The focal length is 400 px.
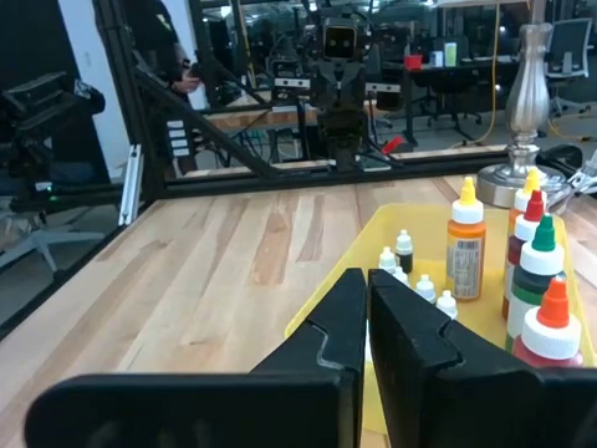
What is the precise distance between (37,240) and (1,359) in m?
2.58

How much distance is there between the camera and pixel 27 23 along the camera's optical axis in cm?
281.7

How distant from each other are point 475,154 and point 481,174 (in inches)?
7.36

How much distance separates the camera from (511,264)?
0.33m

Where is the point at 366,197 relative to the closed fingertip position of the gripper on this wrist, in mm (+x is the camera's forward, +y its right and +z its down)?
(572, 97, -63)

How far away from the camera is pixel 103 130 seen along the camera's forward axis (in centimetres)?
290.9

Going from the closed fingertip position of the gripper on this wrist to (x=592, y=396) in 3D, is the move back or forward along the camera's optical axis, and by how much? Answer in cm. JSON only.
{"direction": "back", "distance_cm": 7.5}

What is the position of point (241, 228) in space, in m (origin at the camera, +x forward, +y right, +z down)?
(0.618, -0.083, 0.006)

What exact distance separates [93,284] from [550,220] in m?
0.49

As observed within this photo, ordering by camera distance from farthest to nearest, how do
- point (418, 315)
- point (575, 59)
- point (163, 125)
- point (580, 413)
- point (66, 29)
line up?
point (575, 59), point (66, 29), point (163, 125), point (418, 315), point (580, 413)

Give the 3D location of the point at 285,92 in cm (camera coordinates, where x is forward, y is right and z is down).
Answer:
(54.8, -1.6, -17.8)

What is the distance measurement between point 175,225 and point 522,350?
55.2 centimetres

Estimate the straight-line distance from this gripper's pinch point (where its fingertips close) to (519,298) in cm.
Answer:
22.3

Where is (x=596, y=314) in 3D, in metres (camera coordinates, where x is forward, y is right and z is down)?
(0.338, 0.268, 0.081)

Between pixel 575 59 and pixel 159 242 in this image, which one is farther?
pixel 575 59

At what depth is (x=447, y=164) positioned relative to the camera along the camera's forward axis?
0.74m

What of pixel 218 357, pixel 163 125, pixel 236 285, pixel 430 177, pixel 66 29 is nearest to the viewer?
pixel 218 357

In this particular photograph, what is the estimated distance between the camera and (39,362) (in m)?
0.38

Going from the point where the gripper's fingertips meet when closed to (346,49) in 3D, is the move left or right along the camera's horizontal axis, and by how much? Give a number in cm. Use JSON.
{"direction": "right", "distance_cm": 4.7}

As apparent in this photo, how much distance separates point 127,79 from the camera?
70.3 cm

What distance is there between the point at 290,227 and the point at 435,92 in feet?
14.16

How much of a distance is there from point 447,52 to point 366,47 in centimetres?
381.9

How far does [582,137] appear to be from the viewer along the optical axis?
3.75m

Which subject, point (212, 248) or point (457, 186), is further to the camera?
point (457, 186)

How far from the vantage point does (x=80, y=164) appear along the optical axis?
8.619ft

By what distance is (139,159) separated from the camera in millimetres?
742
